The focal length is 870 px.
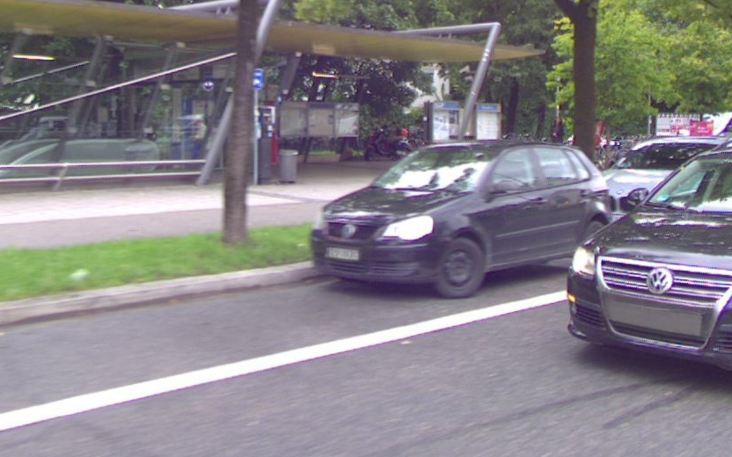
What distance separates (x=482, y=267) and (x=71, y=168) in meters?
11.0

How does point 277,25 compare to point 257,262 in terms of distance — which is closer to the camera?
point 257,262

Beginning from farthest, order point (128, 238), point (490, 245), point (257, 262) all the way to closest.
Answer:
point (128, 238) > point (257, 262) > point (490, 245)

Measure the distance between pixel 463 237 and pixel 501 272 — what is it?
5.40 ft

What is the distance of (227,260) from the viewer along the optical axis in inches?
366

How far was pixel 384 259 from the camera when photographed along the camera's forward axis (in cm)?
818

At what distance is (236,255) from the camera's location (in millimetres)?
9362

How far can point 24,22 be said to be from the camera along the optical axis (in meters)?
17.9

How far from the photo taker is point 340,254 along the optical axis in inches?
337

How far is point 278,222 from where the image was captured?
12005mm

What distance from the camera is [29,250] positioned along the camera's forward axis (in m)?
9.13

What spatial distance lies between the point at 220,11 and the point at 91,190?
6.29m

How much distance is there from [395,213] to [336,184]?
1126 centimetres

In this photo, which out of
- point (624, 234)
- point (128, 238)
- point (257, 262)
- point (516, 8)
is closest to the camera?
point (624, 234)

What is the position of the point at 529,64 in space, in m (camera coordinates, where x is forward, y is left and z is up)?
(42.45, -7.72, 7.58)

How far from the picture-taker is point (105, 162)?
55.3ft

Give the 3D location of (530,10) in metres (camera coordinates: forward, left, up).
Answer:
(42.43, -7.80, 10.11)

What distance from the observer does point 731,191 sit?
794 centimetres

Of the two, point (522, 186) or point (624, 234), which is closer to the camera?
point (624, 234)

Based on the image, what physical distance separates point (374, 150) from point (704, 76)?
44.9ft

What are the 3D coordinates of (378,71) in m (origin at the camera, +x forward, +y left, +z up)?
(34.81, -0.48, 6.02)

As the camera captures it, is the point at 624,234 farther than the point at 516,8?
No

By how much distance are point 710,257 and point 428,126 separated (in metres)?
19.1
